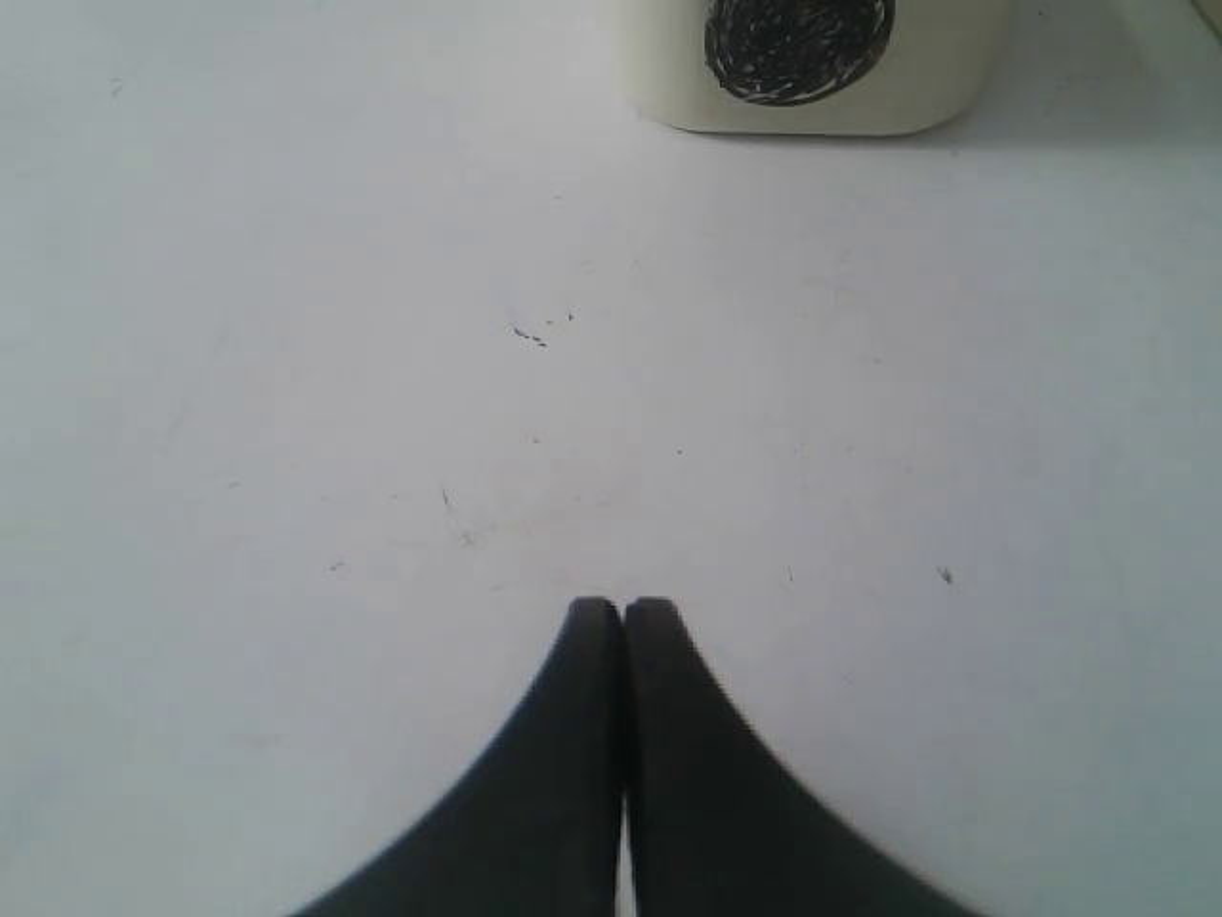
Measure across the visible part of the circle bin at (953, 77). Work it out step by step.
Real size: about 13.2 cm
Edges: (623, 68), (990, 68)
Apparent size = 990 - 623 = 367 px
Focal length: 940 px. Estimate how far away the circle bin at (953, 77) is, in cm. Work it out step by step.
Distance from the camera = focal length * real size / apparent size = 940 * 13.2 / 367 = 33.8 cm
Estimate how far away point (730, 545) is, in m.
0.238
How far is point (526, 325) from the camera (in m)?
0.292
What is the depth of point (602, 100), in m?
0.374
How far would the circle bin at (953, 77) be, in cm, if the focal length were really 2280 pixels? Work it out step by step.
Distance from the camera = focal length * real size / apparent size = 2280 * 13.2 / 367 = 82.0 cm
